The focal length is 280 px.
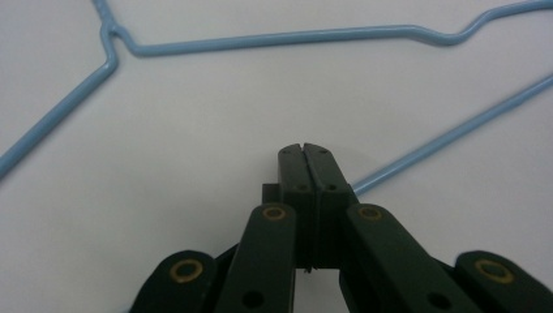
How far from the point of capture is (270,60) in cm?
12.9

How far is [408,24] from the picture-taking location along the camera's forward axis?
5.17 inches

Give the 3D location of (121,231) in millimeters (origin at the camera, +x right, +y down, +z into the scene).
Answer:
(-61, 30, 112)

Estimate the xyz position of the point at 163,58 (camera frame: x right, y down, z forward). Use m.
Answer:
(-0.052, -0.045, 0.131)

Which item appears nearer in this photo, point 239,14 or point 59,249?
point 59,249

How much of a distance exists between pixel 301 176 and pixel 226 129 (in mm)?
52

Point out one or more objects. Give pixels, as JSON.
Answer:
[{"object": "wire", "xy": [261, 39]}]

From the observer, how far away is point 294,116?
0.122 meters

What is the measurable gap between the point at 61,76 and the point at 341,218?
14.0cm

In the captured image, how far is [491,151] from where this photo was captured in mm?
115

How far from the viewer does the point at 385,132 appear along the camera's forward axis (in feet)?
0.388

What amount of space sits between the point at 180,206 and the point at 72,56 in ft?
0.297

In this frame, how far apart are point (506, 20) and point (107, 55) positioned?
0.609ft

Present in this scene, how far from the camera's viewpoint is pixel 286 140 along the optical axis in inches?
4.70

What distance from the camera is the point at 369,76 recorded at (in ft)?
0.411

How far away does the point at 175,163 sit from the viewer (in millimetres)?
118
